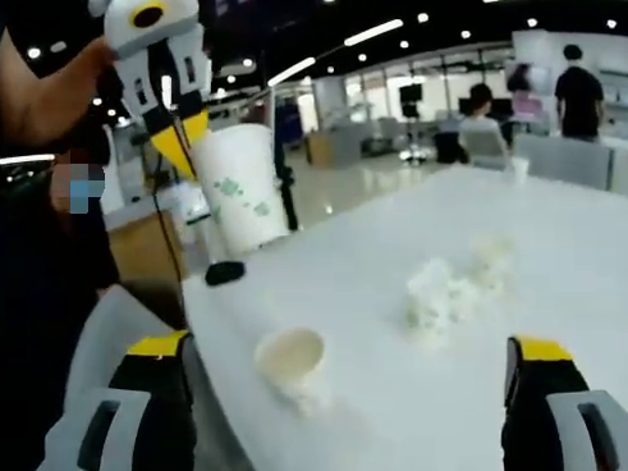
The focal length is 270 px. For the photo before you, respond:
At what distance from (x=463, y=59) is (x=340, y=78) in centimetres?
321.1

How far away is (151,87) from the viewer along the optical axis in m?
0.184

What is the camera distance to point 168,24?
0.497ft

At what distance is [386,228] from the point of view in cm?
70.1

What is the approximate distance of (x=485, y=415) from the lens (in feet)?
0.674

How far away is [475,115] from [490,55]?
453.4 cm

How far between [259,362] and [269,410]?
0.095 m

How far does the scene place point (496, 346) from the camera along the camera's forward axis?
28.6cm

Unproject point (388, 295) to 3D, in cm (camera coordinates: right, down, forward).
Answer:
(12.7, 10.5, 45.4)

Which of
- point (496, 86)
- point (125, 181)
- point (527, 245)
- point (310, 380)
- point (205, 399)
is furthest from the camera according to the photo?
point (125, 181)

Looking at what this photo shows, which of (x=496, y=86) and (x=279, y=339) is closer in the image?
(x=279, y=339)

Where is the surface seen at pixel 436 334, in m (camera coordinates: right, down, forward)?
(0.171, 0.145, 0.342)

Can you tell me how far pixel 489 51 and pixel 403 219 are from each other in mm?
6586

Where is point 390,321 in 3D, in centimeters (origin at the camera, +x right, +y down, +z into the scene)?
(11.5, 13.4, 39.2)

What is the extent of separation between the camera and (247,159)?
0.651 feet

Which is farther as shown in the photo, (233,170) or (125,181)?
(125,181)

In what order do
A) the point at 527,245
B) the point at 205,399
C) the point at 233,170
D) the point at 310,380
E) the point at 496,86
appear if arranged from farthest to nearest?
the point at 496,86, the point at 527,245, the point at 205,399, the point at 310,380, the point at 233,170

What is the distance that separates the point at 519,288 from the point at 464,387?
229 mm

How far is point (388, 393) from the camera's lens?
27.8cm

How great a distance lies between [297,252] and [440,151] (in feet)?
16.694

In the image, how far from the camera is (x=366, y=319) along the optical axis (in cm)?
41.1

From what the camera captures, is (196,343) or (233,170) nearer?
(233,170)

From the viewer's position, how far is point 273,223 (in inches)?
8.37
